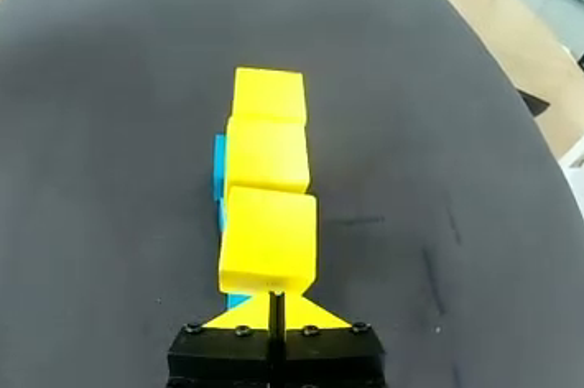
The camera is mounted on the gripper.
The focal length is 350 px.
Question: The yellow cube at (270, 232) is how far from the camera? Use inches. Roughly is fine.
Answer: 4 inches.

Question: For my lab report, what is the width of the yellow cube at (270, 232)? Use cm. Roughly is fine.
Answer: 3 centimeters.

